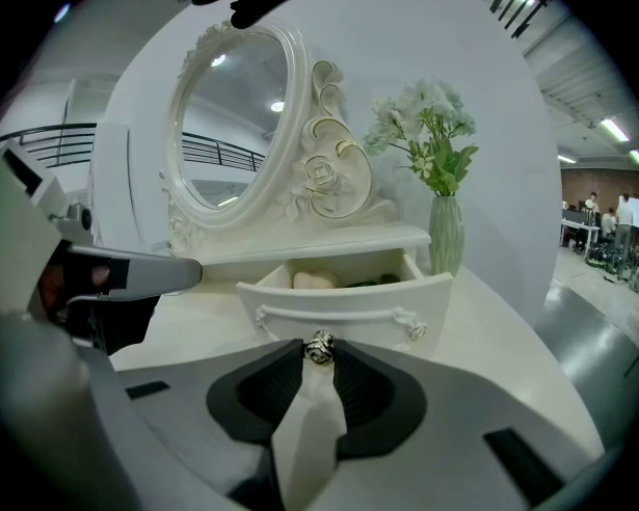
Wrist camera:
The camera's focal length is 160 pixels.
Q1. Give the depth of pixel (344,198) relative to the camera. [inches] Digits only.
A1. 10.5

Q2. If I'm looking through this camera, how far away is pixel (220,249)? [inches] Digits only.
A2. 15.3

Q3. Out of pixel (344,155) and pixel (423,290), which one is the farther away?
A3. pixel (344,155)

